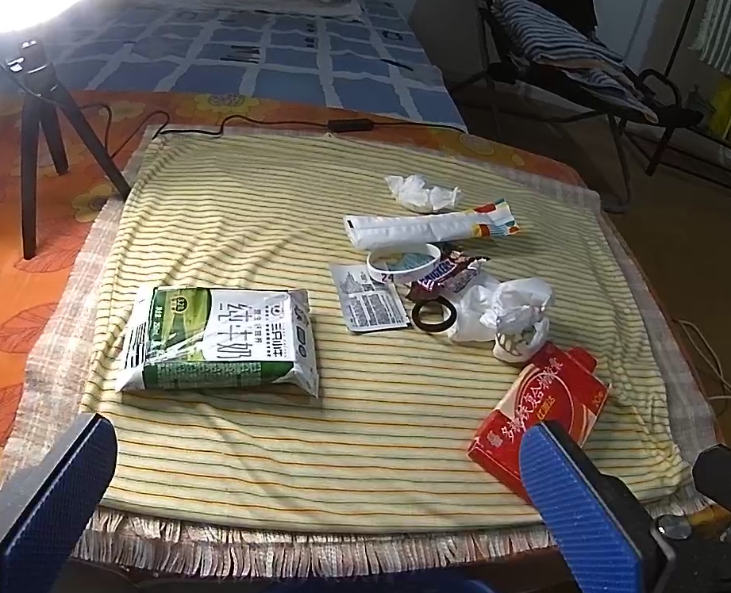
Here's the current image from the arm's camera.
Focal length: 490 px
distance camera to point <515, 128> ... 171 centimetres
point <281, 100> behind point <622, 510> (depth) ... 71 centimetres
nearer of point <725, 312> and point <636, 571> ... point <636, 571>
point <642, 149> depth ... 183 centimetres
